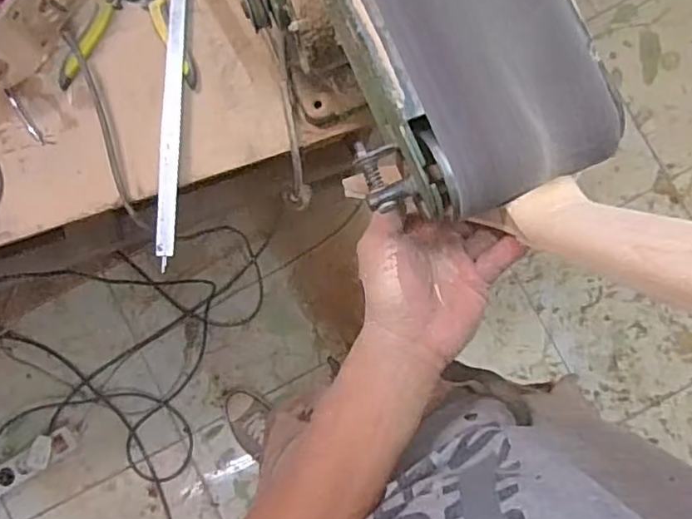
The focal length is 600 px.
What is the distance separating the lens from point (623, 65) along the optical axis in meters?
1.341

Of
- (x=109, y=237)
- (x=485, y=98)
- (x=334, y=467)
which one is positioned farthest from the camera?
(x=109, y=237)

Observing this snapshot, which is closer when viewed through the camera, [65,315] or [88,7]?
[88,7]

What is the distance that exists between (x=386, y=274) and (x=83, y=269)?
960 millimetres

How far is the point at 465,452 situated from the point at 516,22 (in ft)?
0.858

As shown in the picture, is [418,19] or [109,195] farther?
[109,195]

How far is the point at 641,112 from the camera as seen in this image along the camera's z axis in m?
1.349

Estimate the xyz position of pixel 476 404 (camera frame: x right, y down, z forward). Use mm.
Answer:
(98, 109, 469)

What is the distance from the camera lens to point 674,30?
1348mm

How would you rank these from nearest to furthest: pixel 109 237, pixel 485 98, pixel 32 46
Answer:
1. pixel 485 98
2. pixel 32 46
3. pixel 109 237

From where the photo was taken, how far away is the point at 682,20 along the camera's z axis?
1348 millimetres

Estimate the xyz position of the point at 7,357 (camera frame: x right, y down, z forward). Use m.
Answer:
(-0.719, 0.206, 1.231)

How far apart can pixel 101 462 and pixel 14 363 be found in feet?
0.917

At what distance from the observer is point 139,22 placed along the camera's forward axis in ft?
1.971

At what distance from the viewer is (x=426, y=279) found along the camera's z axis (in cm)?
40.0

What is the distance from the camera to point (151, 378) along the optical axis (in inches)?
50.23

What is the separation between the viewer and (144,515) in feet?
4.136

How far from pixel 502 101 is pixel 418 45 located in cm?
5.8

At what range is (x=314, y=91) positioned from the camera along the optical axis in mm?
586

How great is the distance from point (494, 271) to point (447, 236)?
45 millimetres

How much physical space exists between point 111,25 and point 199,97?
0.121m

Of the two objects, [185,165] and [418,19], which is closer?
[418,19]

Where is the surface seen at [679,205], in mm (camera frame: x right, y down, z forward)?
(720, -121, 1340)
